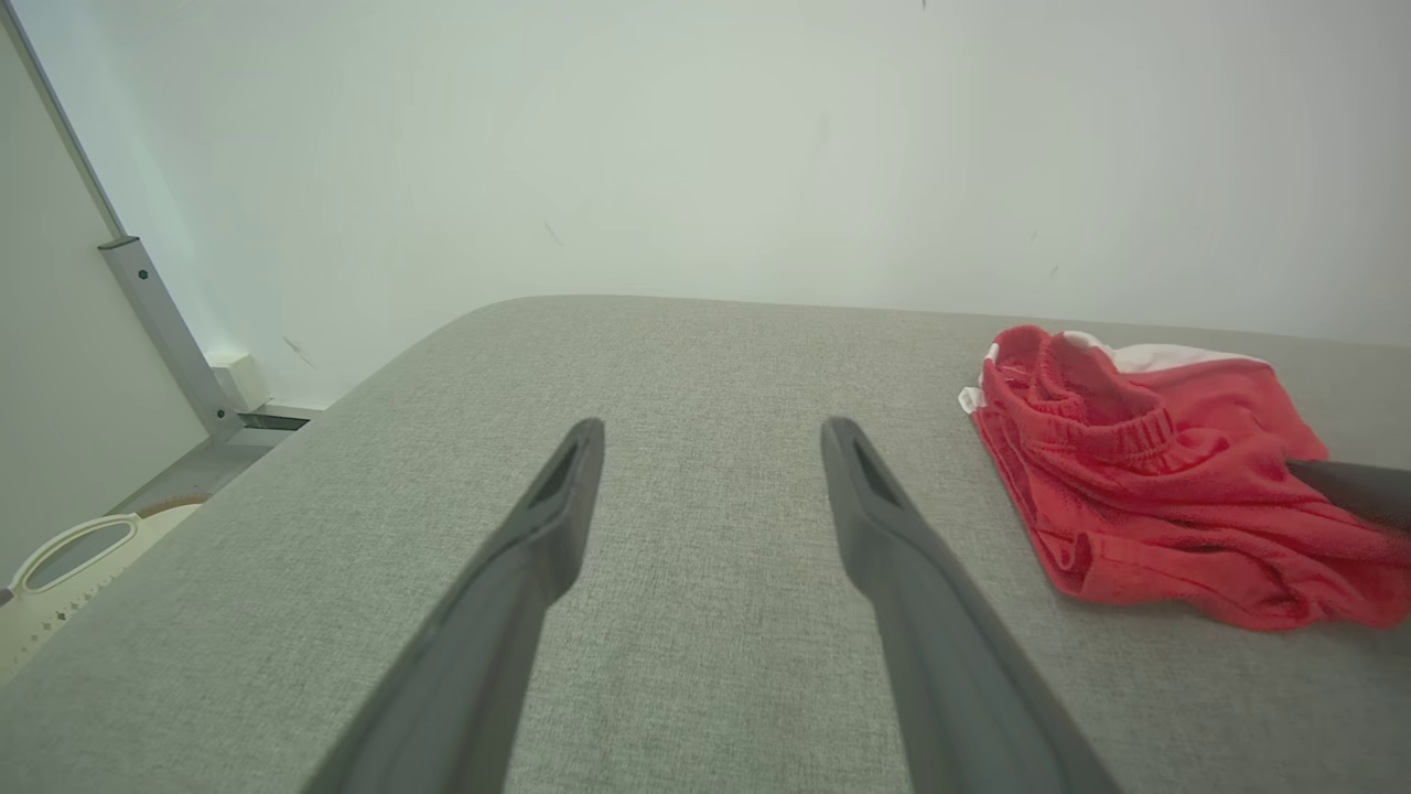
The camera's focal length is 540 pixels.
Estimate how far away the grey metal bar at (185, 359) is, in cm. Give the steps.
Real size: about 32.4 cm
Edges: (116, 240), (231, 437)
Size in the image = sqrt((231 - 116)^2 + (437 - 240)^2) = 228 px
Distance from the camera = focal length * real size / size in the image = 540 * 32.4 / 228 = 76.7 cm
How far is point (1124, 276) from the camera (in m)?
0.581
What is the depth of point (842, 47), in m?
0.524
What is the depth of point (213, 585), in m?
0.248
